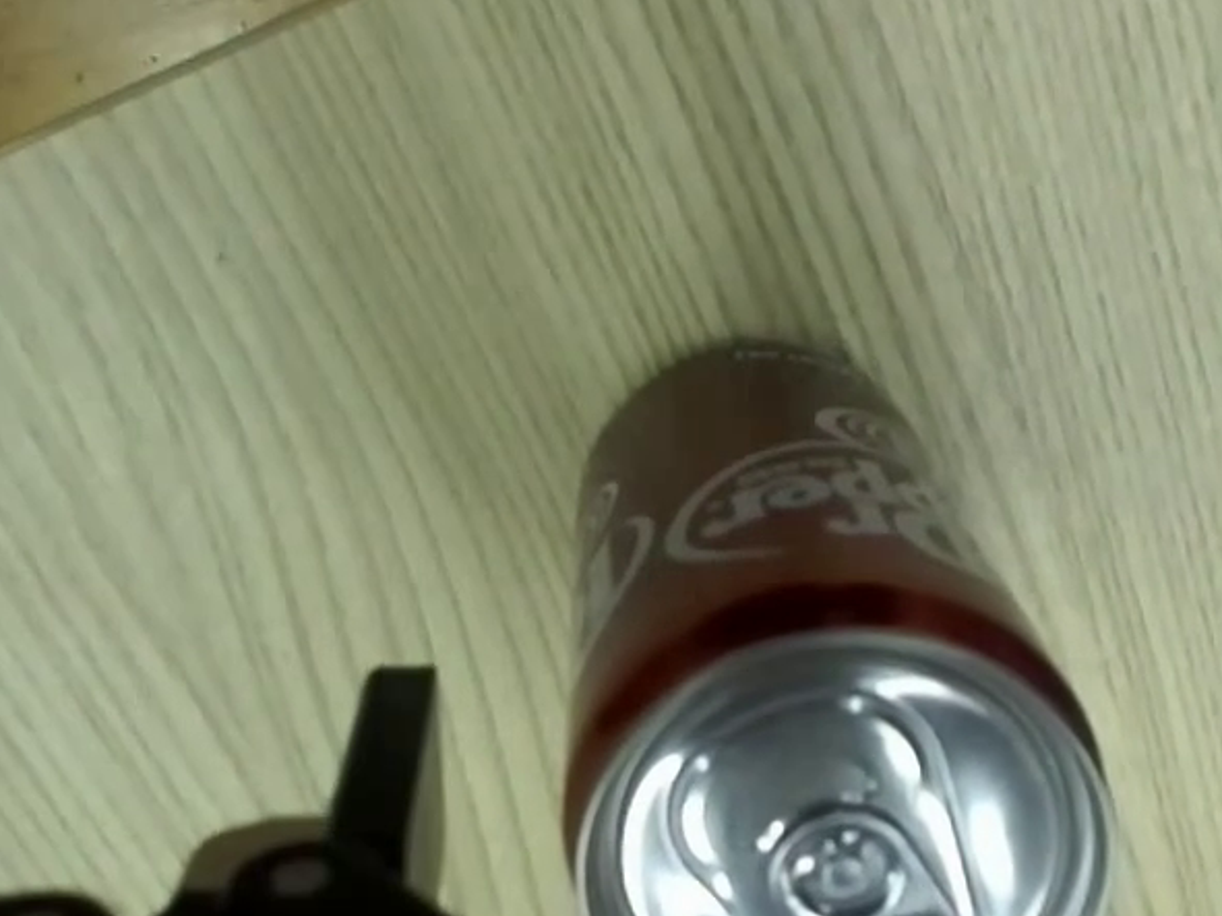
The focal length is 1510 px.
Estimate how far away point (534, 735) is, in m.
0.266
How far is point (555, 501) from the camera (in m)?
0.249
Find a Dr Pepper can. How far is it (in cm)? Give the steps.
Location: (840, 801)
Edges: (571, 729), (1050, 664)
Apparent span = sqrt((1050 - 571)^2 + (729 - 664)^2) = 483 px
True span ≈ 4.9 cm
Depth = focal length * true span / apparent span = 1510 * 4.9 / 483 = 15.3 cm
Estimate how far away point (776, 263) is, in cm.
23.4
